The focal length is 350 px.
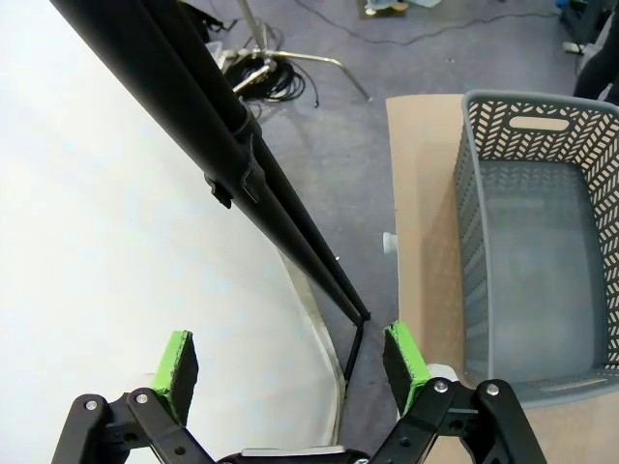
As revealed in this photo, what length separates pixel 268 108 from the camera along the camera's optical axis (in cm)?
167.7

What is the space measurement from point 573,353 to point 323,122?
1.445m

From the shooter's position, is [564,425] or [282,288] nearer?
[564,425]

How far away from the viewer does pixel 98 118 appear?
19.00 inches

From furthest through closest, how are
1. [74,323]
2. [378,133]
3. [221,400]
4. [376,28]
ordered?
[376,28] > [378,133] > [221,400] > [74,323]

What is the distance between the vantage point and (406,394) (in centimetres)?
10.3

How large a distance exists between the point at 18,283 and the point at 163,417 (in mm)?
242

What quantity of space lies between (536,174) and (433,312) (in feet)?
0.766

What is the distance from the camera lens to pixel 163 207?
0.589 meters

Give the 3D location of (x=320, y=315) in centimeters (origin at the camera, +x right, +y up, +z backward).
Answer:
(4.6, -29.9, -126.9)

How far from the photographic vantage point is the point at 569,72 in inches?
54.96

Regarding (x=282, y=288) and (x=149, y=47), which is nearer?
(x=149, y=47)

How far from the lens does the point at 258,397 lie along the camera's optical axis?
1.862 feet

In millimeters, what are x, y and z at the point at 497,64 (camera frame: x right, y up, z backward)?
(989, 887, -1495)

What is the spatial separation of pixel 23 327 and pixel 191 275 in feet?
1.190

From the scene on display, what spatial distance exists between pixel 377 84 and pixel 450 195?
1372mm

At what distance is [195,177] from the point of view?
2.813 ft

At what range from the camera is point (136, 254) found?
0.431 meters

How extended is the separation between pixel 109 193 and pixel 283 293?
74.1cm

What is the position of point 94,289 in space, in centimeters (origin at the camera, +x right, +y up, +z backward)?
(-22.2, -5.8, -31.5)

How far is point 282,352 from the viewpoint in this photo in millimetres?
796

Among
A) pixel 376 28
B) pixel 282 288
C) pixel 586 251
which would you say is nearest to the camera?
pixel 586 251

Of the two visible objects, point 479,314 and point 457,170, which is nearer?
point 479,314
